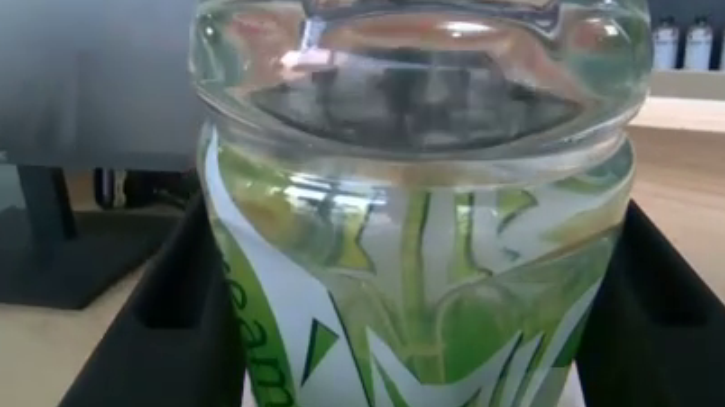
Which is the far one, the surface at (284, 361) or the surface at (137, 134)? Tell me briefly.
The farther one is the surface at (137, 134).
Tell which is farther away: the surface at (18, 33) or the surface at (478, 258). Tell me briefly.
The more distant is the surface at (18, 33).
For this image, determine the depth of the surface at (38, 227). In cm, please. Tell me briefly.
59 centimeters, roughly.
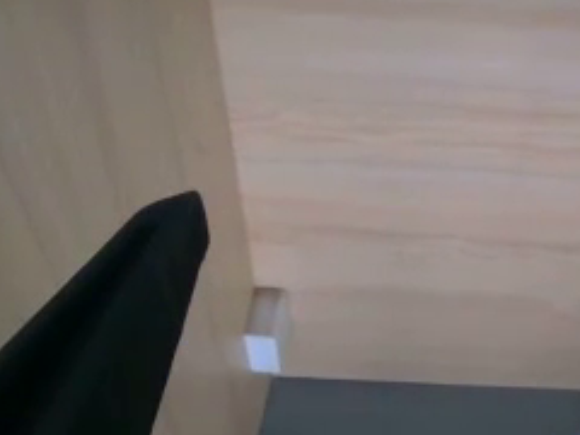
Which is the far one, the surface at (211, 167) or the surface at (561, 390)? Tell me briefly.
The farther one is the surface at (561, 390).
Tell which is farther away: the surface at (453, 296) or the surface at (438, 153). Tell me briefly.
The more distant is the surface at (453, 296).
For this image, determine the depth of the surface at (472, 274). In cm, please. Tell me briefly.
99 centimeters, roughly.
